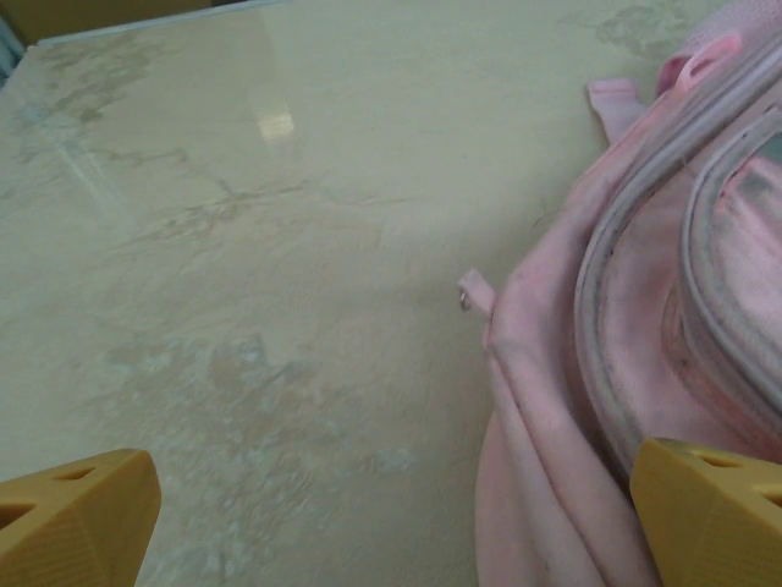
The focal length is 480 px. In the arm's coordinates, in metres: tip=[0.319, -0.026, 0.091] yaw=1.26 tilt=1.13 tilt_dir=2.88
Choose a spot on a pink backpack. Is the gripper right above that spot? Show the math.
Pink backpack: at (633, 329)
Going straight down, the gripper lands at: (423, 547)
Offset right in the picture ≈ 0.059 m
Offset up in the picture ≈ 0.037 m
Picture right, in the arm's axes = (cos(yaw), sin(yaw)) = (cos(1.26), sin(1.26)) = (0.306, 0.952)
Picture up, in the arm's axes = (-sin(yaw), cos(yaw)) = (-0.952, 0.306)
Move = offset right × picture right + offset up × picture up = 0.059 × (0.306, 0.952) + 0.037 × (-0.952, 0.306) = (-0.017, 0.067) m
Goal = tip + move = (0.319, -0.026) + (-0.017, 0.067) = (0.302, 0.041) m
Distance to move = √((-0.017)² + 0.067²) = 0.069 m
Lined up (within 0.02 m)? 0.069 ≥ 0.02, so no
